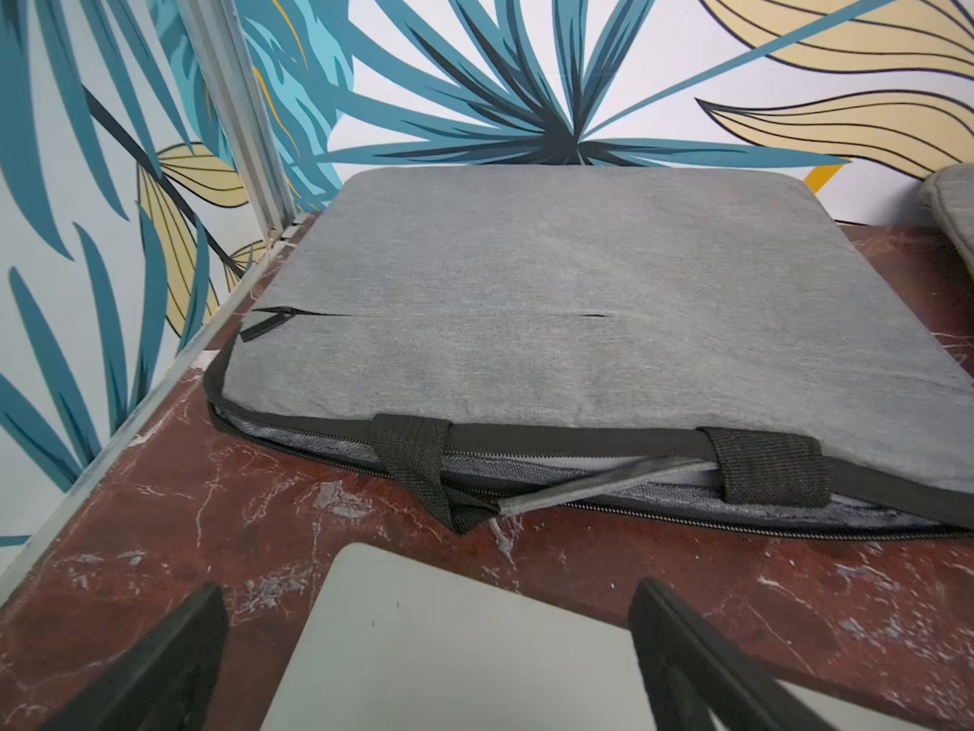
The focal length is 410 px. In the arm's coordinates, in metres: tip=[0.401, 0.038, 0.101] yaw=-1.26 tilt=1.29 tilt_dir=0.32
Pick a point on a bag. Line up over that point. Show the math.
Bag: pixel (633, 341)
Where the gripper would land: (434, 684)
Offset right in the picture ≈ 0.101 m
Offset up in the picture ≈ 0.120 m
Picture right, in the arm's axes = (cos(yaw), sin(yaw)) = (cos(-1.26), sin(-1.26)) = (0.306, -0.952)
Picture up, in the arm's axes = (-sin(yaw), cos(yaw)) = (0.952, 0.306)
Move = offset right × picture right + offset up × picture up = 0.101 × (0.306, -0.952) + 0.120 × (0.952, 0.306) = (0.145, -0.059) m
New position = tip + move = (0.401, 0.038) + (0.145, -0.059) = (0.546, -0.021) m
Distance to move = √(0.145² + (-0.059)²) = 0.157 m
Lined up before moving (within 0.02 m)? 0.157 ≥ 0.02, so no
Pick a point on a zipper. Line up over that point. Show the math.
Zipper: pixel (621, 511)
Where the gripper would land: (434, 684)
Offset right in the picture ≈ 0.089 m
Offset up in the picture ≈ 0.060 m
Picture right, in the arm's axes = (cos(yaw), sin(yaw)) = (cos(-1.26), sin(-1.26)) = (0.306, -0.952)
Picture up, in the arm's axes = (-sin(yaw), cos(yaw)) = (0.952, 0.306)
Move = offset right × picture right + offset up × picture up = 0.089 × (0.306, -0.952) + 0.060 × (0.952, 0.306) = (0.084, -0.066) m
New position = tip + move = (0.401, 0.038) + (0.084, -0.066) = (0.485, -0.028) m
Distance to move = √(0.084² + (-0.066)²) = 0.107 m
Lined up before moving (within 0.02 m)? 0.107 ≥ 0.02, so no
